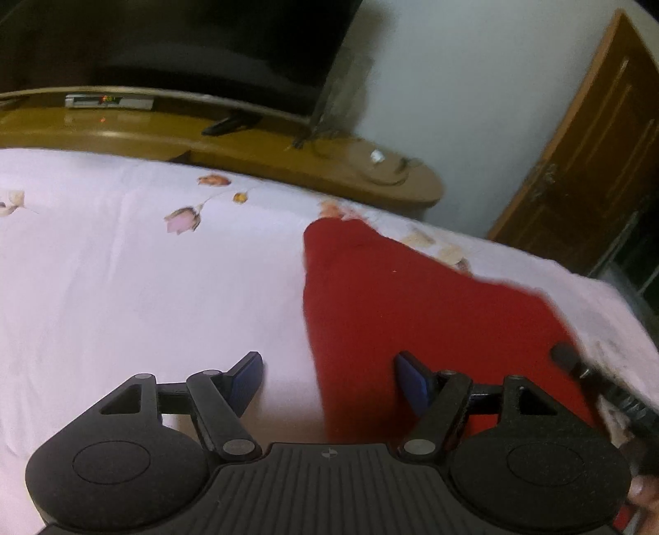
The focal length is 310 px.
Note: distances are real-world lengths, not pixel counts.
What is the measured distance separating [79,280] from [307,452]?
0.19 meters

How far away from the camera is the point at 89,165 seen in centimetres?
23.4

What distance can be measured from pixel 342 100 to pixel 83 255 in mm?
830

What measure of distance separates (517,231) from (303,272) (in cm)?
132.3

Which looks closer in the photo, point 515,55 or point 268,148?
point 268,148

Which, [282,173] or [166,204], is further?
[282,173]

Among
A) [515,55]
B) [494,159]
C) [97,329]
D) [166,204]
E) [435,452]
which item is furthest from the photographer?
[494,159]

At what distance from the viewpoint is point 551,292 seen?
435mm

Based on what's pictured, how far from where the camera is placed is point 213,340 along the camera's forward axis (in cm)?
17.4

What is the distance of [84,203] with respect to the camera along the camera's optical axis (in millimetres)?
198

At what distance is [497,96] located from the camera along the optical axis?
888mm

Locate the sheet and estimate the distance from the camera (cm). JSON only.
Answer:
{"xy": [124, 288], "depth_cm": 16.9}

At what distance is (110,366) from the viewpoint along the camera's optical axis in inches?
5.25

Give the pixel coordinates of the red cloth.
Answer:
(412,296)

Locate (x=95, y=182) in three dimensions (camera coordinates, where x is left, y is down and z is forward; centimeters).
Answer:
(22.5, -9.8, 22.1)

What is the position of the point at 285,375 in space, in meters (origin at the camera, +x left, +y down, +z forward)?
(0.026, 0.053, 0.176)

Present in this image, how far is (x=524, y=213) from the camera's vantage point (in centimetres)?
114.9

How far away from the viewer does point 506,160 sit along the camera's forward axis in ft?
3.59

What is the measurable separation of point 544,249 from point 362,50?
123.8 cm
